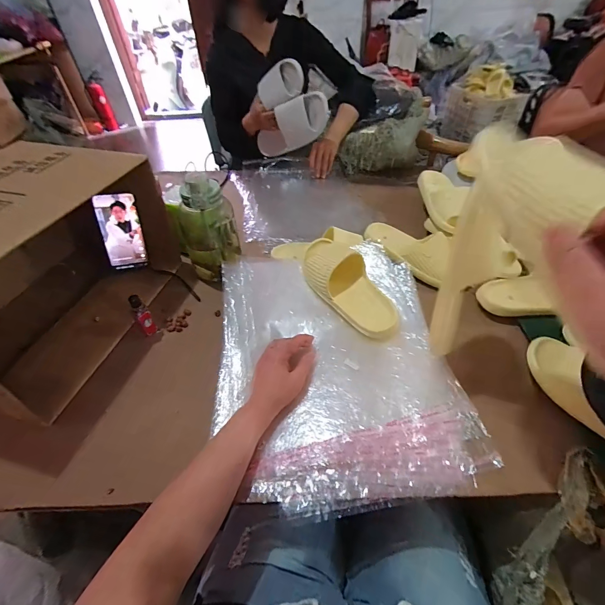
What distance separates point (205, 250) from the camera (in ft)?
2.24

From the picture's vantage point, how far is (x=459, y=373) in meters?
0.54

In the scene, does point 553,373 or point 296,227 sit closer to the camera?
point 553,373

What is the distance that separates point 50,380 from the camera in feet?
1.71

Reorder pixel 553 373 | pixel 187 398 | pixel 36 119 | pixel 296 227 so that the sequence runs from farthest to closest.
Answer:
1. pixel 36 119
2. pixel 296 227
3. pixel 187 398
4. pixel 553 373

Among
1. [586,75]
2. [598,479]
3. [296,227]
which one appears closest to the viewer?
[598,479]

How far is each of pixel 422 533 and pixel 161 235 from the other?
2.346ft

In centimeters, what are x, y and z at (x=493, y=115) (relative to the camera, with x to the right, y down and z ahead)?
(131.1, -128.6, 225.8)

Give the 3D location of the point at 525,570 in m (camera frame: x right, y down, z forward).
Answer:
(0.300, 0.360, 0.441)

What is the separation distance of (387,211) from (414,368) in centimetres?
67.7

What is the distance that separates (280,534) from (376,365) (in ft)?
0.94

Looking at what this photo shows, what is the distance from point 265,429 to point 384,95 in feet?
3.44

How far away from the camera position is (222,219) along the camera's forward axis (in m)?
0.64

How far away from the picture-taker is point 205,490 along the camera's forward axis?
394mm

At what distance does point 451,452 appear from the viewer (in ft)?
1.43

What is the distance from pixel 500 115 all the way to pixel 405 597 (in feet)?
9.03

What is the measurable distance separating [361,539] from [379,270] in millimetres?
462

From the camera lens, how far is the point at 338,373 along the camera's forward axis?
51.5 cm

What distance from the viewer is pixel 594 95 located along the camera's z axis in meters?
0.98

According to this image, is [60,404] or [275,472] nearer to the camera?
[275,472]

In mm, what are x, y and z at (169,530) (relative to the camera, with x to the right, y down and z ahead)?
(-145, 249, 359)

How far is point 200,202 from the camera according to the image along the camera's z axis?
1.907 ft

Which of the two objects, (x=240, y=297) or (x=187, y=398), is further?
(x=187, y=398)
